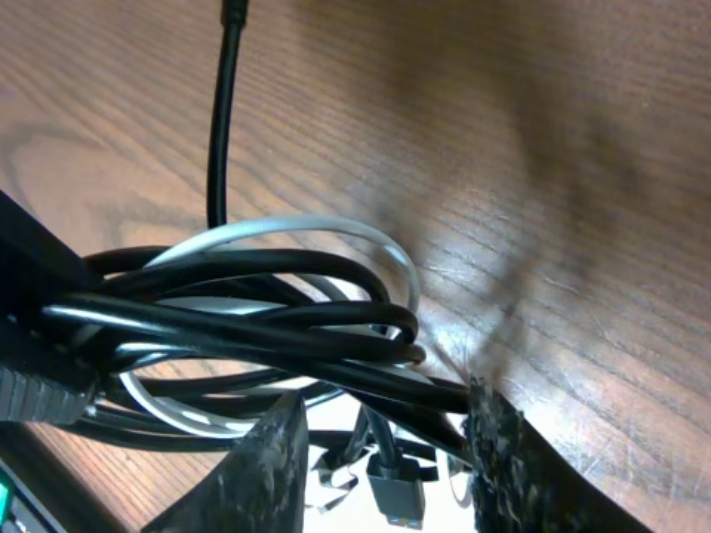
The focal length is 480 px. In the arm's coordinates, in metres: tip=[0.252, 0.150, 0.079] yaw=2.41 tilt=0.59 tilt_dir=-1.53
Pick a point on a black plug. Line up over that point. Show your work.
Black plug: pixel (397, 493)
Going straight down, the gripper lands at: (477, 356)
Error right in the image: about -0.009 m
Error up in the image: about -0.028 m
Image right, in the arm's axes = (cos(yaw), sin(yaw)) = (cos(2.41), sin(2.41)) = (-0.744, 0.668)
Image up, in the arm's axes = (-sin(yaw), cos(yaw)) = (-0.668, -0.744)
Move = error right * image right + error up * image up = -0.009 * (-0.744, 0.668) + (-0.028) * (-0.668, -0.744) = (0.025, 0.015) m
New position = tip + move = (0.252, 0.150) + (0.025, 0.015) = (0.277, 0.165) m
Length of the move = sqrt(0.025^2 + 0.015^2) = 0.029 m
Lined up already (within 0.02 m)? 0.029 >= 0.02, so no
